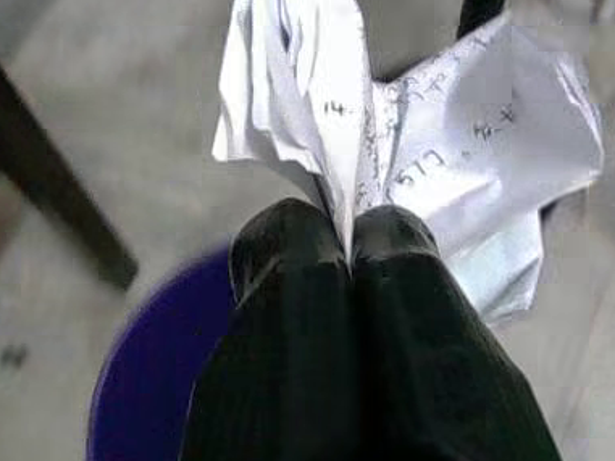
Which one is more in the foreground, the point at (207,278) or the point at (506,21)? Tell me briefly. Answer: Going with the point at (506,21).
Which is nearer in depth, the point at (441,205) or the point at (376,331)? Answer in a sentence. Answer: The nearer one is the point at (376,331).
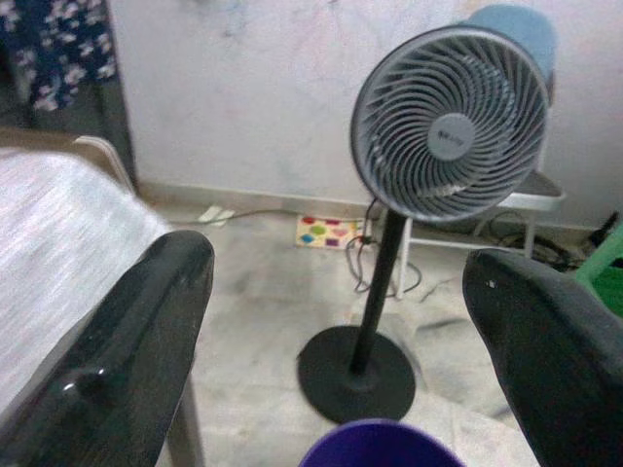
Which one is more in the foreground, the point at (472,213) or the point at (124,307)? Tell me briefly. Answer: Going with the point at (124,307).
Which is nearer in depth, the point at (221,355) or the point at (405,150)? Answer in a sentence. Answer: The nearer one is the point at (405,150).
